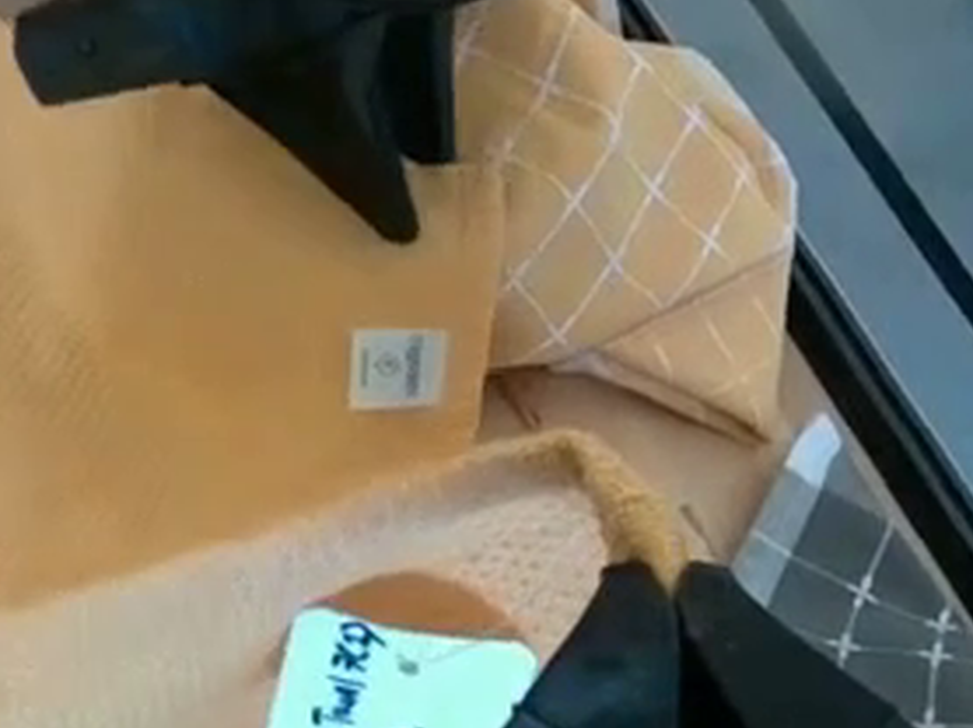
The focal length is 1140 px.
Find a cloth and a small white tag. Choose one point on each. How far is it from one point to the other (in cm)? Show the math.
Cloth: pixel (617, 138), depth ≈ 40.0 cm
Small white tag: pixel (400, 358), depth ≈ 36.2 cm
Gap in the image plane ≈ 10.7 cm
Depth gap = 40.0 − 36.2 = 3.8 cm
Distance = √(gap in the image plane² + depth gap²) = √(10.7² + 3.8²) = 11.4 cm
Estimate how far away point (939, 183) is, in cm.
188.2
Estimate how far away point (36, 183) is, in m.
0.38
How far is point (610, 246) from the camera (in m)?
0.40
